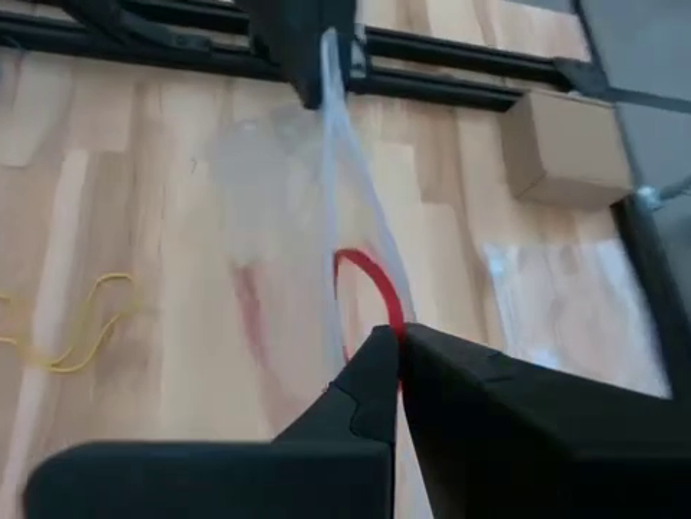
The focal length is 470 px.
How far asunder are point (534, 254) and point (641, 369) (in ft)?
0.48

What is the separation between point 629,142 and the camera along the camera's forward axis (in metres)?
1.66

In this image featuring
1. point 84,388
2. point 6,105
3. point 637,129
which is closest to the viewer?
point 84,388

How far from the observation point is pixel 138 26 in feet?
1.31

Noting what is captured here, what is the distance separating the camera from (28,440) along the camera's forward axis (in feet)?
0.98

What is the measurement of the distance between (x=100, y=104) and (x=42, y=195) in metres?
0.10

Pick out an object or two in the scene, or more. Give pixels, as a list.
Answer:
- red band [372,294]

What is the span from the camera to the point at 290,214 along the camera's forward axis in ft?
1.34

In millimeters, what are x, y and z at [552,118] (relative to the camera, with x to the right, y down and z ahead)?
(208, -141, 464)

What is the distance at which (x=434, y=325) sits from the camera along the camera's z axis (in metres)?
0.40

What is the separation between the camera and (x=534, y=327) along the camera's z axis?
16.81 inches

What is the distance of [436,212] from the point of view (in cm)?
44.8

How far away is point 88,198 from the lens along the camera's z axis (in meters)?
0.37

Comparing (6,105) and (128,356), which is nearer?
(128,356)

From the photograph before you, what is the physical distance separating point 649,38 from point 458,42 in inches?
78.11

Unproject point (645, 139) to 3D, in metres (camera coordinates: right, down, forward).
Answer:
(1.108, -0.444, 1.693)

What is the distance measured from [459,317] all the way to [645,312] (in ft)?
0.67

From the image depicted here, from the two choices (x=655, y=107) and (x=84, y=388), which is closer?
(x=84, y=388)
